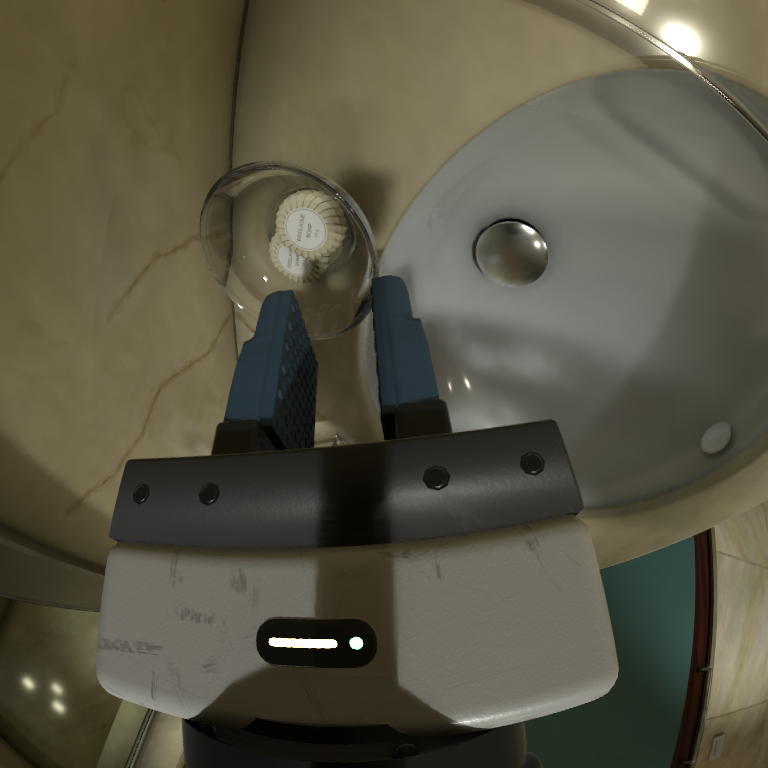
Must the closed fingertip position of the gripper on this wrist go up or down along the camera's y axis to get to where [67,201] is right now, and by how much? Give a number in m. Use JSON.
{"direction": "up", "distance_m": 0.049}

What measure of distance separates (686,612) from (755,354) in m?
1.028

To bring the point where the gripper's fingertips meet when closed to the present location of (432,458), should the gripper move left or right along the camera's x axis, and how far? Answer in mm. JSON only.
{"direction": "right", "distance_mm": 24}

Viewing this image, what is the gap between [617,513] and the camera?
1.122 ft

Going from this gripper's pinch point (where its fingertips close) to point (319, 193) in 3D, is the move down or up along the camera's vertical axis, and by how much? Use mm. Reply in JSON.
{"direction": "up", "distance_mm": 73}

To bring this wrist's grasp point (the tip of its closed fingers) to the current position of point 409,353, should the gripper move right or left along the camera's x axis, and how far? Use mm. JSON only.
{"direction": "right", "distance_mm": 21}

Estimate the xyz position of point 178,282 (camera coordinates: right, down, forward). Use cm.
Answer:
(-12.4, -6.1, 19.6)

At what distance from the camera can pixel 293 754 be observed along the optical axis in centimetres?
3.2

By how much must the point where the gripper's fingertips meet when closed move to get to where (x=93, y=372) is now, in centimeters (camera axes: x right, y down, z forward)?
(-13.3, 1.5, 2.1)

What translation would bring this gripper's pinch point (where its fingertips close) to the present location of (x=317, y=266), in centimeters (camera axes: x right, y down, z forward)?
(-2.3, -4.7, 7.5)

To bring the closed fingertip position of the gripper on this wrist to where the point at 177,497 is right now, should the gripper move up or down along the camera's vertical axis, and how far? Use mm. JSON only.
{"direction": "down", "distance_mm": 43}

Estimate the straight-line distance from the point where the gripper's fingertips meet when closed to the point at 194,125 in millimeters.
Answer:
135

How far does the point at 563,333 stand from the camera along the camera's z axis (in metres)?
0.351

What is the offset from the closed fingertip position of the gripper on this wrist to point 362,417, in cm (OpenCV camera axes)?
(-0.5, 5.1, 21.3)

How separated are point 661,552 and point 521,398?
897 millimetres

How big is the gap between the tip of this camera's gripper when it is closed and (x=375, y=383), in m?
0.221

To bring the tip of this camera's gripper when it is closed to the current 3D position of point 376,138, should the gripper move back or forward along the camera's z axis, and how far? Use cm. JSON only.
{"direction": "forward", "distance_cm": 2.6}

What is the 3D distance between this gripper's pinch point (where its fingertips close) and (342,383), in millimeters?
186

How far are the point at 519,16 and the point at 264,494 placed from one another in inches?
7.42

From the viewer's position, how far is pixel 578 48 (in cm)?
9.3
